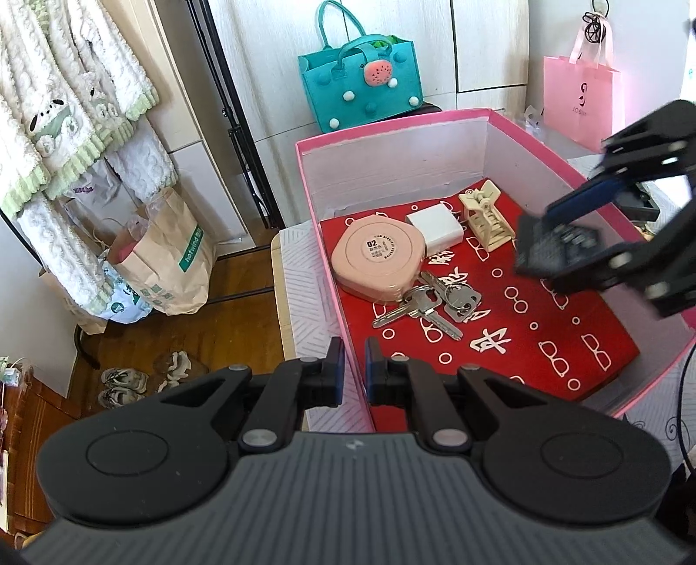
How far does the camera sit from the teal felt bag near (361, 87)? -> Approx. 0.718 m.
Please tell me the depth of the pink rounded case near (376, 261) as seen from the camera. -> Approx. 0.264 m.
I'd like to know the distance between the battery near (548, 254) and the cream clip stand near (485, 213). -> Approx. 0.126 m.
Is the separation between pixel (272, 178) and the camera under 2 m? -> Yes.
For this image, determine the depth of the cream clip stand near (485, 213). -> Approx. 0.271 m.
Please give distance of the brown paper bag near (174, 257) from the red printed sheet near (522, 313). -> Approx. 0.928 m.
Judging by depth only, is the red printed sheet near (522, 313) nearer to the viewer than the white charger near (437, 230)? -> Yes.
